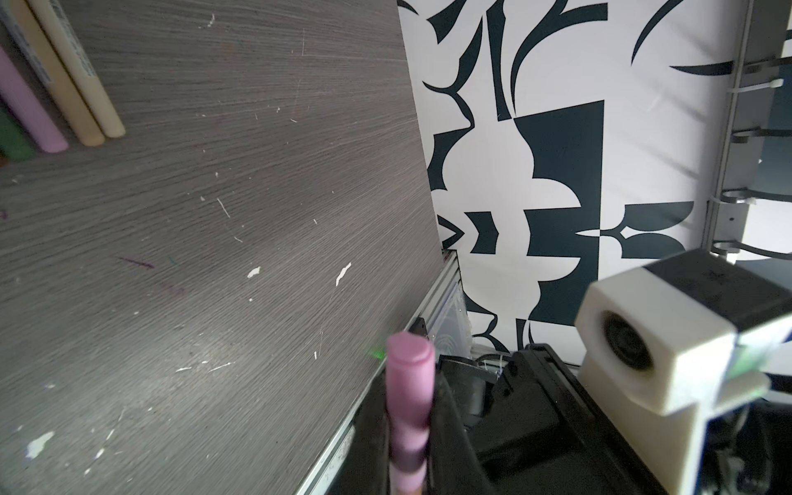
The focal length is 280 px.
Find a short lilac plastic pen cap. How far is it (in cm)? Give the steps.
Position in the image: (405, 361)
Endpoints: (387, 411), (429, 412)
Apparent size = √((429 - 387)² + (412 - 411)²) = 42 px
Real size ≈ 1.1 cm
Distance from the camera = focal length × real size / apparent size = 280 × 1.1 / 42 = 7.3 cm
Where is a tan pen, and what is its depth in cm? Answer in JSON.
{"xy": [83, 117], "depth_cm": 15.3}
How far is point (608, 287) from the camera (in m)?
0.093
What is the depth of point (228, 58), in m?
0.228
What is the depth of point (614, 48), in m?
0.405
